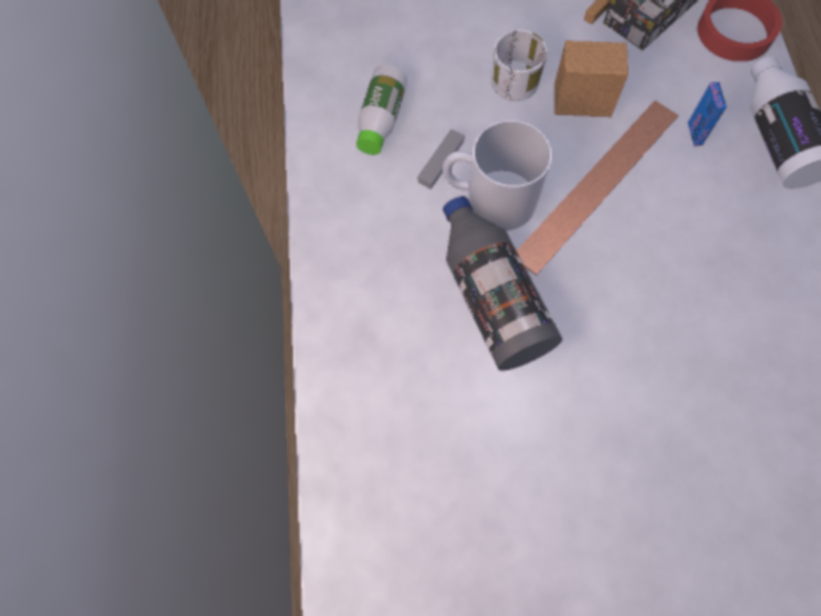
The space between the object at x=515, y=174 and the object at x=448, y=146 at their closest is 2.3 cm.
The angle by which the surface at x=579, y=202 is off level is 0°.
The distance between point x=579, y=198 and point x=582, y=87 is 12.2 cm.
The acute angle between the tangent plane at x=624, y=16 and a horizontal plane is 89°.
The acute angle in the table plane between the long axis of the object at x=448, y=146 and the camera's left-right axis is 58°.
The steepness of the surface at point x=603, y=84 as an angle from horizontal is 90°.
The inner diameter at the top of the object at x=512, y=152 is 7.5 cm.
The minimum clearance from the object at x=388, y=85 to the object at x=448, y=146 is 5.1 cm.
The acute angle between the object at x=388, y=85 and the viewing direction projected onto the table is 17°.
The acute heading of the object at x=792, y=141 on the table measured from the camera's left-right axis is 80°.
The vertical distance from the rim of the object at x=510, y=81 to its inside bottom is 4.8 cm.
